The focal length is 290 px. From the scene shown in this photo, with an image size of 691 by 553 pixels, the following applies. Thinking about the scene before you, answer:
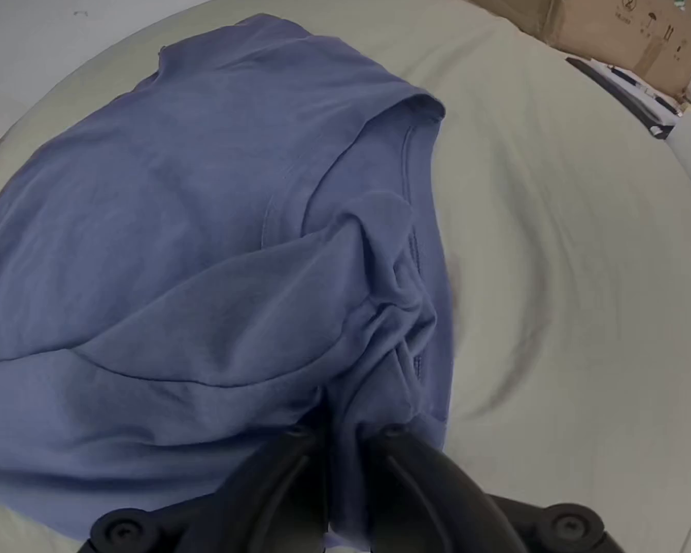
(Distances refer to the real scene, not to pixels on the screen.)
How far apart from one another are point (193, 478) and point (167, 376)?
0.046m

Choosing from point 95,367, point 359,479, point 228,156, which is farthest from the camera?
point 228,156

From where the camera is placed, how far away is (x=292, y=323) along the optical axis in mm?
104

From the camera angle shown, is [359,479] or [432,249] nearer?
[359,479]

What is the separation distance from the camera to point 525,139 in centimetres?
15.4

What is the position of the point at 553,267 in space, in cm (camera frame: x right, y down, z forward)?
(9.7, -0.5, 11.5)

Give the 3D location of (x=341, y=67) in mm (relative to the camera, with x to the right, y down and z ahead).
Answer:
(-3, -142, 167)

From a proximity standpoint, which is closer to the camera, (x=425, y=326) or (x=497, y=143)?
(x=425, y=326)

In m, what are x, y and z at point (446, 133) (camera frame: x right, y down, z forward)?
(0.059, -0.084, 0.153)

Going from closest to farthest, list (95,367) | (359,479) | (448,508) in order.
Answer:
(448,508) → (359,479) → (95,367)

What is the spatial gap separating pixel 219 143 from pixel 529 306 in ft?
0.587

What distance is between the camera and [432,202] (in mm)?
132

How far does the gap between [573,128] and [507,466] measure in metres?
0.237

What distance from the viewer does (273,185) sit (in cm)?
13.5

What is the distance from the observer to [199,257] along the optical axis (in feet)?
0.411

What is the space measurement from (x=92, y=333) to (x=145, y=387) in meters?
0.050

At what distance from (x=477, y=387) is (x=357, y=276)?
0.065m

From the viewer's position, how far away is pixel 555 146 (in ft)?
0.502

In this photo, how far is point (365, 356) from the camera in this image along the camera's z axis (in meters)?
0.103

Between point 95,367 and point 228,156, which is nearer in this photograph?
point 95,367

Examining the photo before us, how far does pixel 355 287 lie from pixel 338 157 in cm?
6.9

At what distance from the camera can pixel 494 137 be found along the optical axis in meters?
0.153

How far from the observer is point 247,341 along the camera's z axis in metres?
0.104
